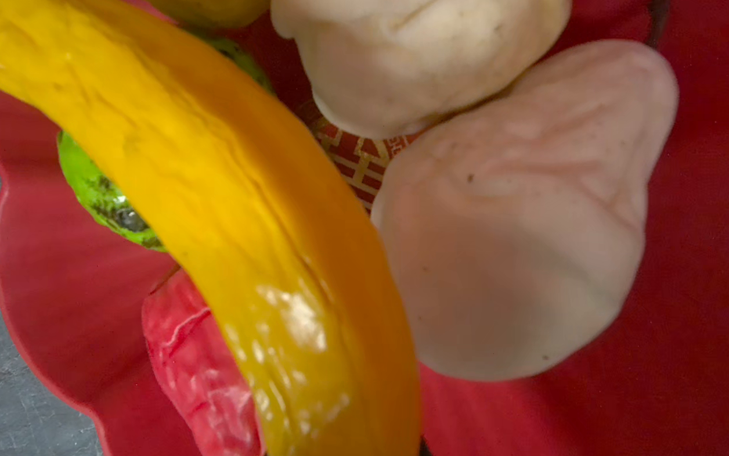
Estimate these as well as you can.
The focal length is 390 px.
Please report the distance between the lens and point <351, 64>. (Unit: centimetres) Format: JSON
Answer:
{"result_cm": 9.8}
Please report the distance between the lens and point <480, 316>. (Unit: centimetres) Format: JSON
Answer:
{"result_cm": 9.6}
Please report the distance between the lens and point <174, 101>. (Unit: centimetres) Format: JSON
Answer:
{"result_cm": 6.2}
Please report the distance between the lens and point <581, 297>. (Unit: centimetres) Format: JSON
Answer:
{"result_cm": 9.2}
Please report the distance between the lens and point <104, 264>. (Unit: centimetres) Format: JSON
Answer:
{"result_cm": 15.6}
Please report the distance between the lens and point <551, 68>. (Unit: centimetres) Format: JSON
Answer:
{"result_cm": 10.0}
